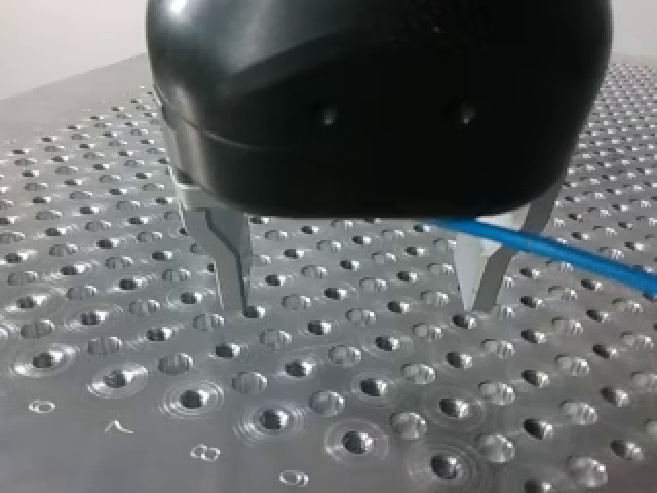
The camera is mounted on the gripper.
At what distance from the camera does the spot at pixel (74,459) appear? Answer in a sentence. It's 12.8 cm away.
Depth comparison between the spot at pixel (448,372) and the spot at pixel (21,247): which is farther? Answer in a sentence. The spot at pixel (21,247) is the more distant one.
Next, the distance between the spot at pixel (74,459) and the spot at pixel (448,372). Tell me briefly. approx 9.4 cm
